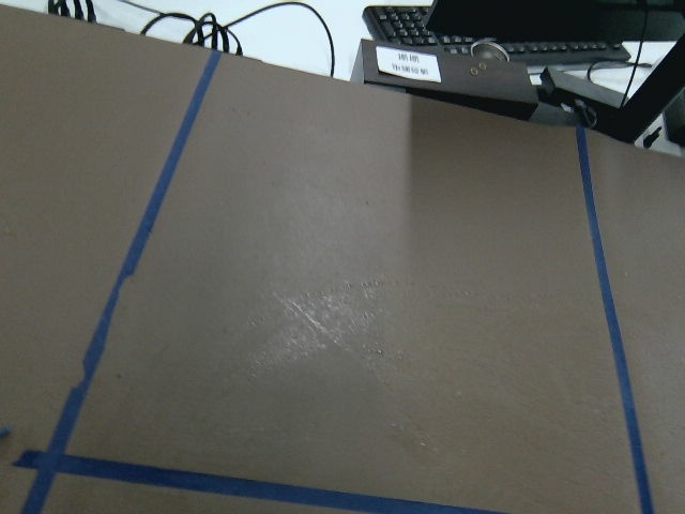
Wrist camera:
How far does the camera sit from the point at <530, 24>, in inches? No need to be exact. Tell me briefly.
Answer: From the viewpoint of this photo, the point at <530, 24> is 22 inches away.
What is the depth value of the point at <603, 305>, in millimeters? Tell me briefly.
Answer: The depth of the point at <603, 305> is 437 millimeters.
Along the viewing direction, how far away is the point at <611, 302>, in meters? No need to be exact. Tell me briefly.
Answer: Measured from the camera, the point at <611, 302> is 0.44 meters away.
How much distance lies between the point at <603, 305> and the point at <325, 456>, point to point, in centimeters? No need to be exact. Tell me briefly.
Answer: Straight-line distance, the point at <603, 305> to the point at <325, 456>: 28 centimeters.
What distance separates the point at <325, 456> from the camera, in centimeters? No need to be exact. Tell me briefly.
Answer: The range from the camera to the point at <325, 456> is 33 centimeters.
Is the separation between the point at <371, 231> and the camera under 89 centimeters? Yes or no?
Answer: yes
